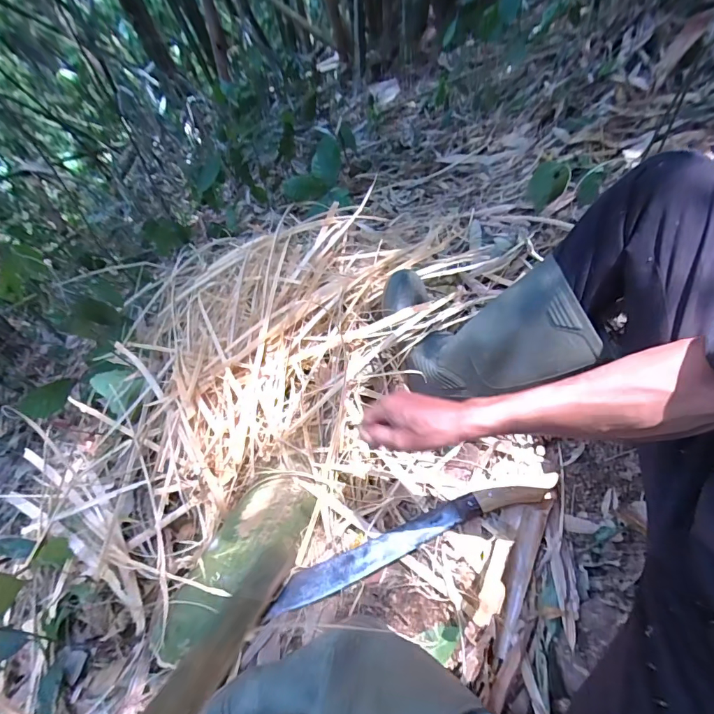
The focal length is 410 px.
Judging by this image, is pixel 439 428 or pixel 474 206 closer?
pixel 439 428

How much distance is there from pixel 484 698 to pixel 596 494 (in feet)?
0.973

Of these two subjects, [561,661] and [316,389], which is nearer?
[561,661]

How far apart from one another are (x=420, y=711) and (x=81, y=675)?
59.7cm

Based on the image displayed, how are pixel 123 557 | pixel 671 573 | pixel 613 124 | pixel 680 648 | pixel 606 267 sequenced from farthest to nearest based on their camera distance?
pixel 613 124 > pixel 123 557 > pixel 606 267 > pixel 671 573 > pixel 680 648

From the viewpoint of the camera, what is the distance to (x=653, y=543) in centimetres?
38.2

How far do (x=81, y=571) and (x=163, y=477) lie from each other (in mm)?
210

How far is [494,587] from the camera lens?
50.1 cm

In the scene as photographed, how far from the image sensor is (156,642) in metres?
0.546

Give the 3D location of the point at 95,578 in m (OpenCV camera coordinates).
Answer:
(-0.430, 0.364, 0.673)

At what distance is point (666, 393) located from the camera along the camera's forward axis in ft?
1.105

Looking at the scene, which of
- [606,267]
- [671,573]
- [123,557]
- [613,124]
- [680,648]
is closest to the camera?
[680,648]

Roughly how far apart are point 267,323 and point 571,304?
0.472 metres

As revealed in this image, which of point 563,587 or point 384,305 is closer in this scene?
point 563,587

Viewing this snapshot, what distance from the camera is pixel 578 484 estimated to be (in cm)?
59.7

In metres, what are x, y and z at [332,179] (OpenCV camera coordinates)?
(-0.084, -0.599, 1.387)

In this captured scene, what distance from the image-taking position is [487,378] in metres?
0.601

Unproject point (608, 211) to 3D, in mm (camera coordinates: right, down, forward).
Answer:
(296, -171, 481)

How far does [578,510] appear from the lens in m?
0.581

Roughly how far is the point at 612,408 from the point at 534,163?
3.135ft

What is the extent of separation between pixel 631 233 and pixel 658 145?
0.601 m

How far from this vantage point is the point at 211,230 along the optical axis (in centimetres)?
144.1

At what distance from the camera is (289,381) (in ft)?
2.354
